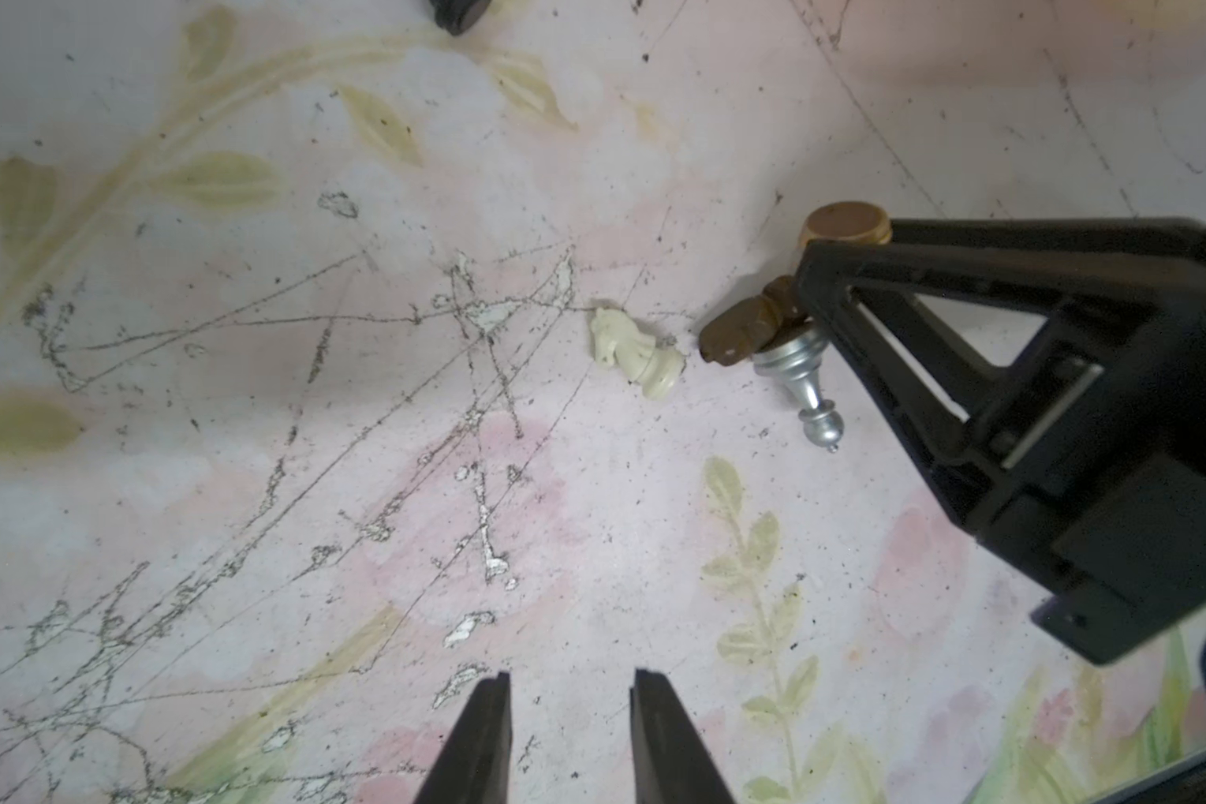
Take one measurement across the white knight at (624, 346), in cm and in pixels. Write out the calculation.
True span ≈ 3.3 cm
Opposite edges: (588, 322), (675, 380)
Span in pixels = √((675 - 588)² + (380 - 322)²) = 105 px
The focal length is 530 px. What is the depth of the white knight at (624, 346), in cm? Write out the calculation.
Distance from the camera = focal length · true span / span in pixels = 530 · 3.3 / 105 = 16.7 cm
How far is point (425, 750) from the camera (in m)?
0.18
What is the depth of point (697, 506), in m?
0.20
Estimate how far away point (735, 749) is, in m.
0.22
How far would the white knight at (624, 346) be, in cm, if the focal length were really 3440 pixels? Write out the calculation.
Distance from the camera = focal length · true span / span in pixels = 3440 · 3.3 / 105 = 108.1 cm
